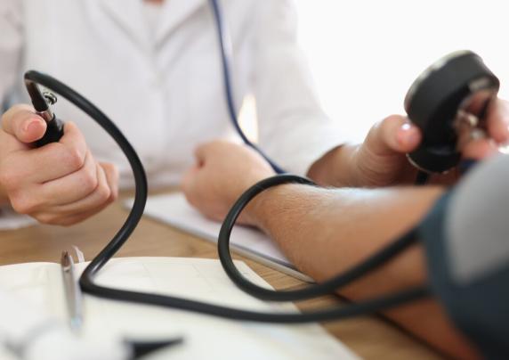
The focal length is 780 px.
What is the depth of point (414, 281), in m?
0.395
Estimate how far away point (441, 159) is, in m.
0.496
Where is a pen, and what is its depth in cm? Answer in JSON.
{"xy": [71, 292], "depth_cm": 46.7}
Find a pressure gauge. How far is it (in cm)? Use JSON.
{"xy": [448, 107], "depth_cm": 45.2}
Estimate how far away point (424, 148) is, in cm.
49.6
